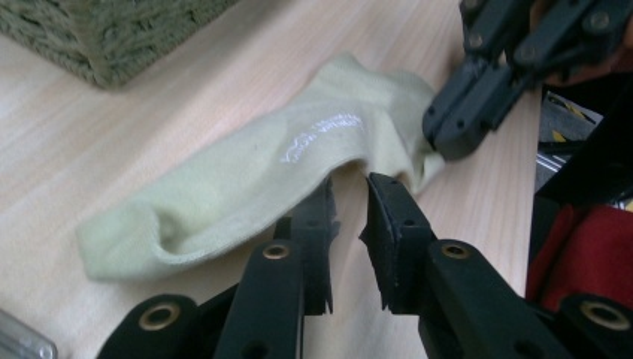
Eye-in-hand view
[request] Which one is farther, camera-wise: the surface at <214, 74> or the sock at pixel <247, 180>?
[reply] The more distant is the surface at <214, 74>.
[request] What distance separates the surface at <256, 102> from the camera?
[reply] 158 millimeters or so.
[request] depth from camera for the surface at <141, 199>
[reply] Estimated at 99 millimeters.
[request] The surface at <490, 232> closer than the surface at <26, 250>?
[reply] No
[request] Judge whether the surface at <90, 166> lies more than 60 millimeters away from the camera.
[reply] Yes
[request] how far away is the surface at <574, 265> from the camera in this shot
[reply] 208 millimeters, roughly.
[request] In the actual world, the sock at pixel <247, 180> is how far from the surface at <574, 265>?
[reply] I'd say 223 millimeters.
